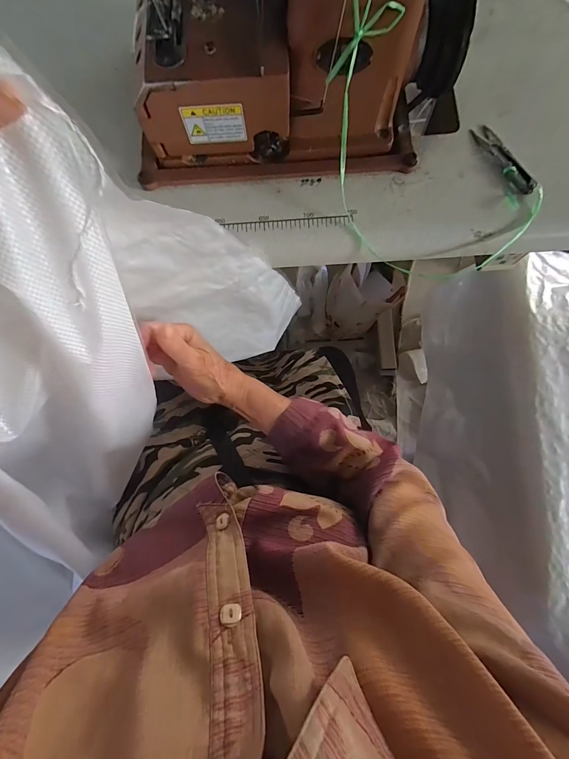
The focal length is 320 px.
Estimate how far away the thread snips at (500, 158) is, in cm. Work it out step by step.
Edge pixels: (475, 128), (530, 194)
True size: about 9.9 cm
Size in the image = sqrt((530 - 475)^2 + (194 - 128)^2) = 86 px
Distance from the camera = focal length * true size / size in the image = 320 * 9.9 / 86 = 36.8 cm
